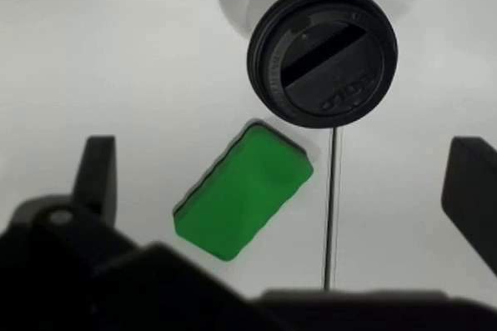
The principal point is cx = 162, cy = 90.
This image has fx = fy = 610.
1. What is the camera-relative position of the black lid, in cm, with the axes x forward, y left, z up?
(31.1, -8.1, 1.6)
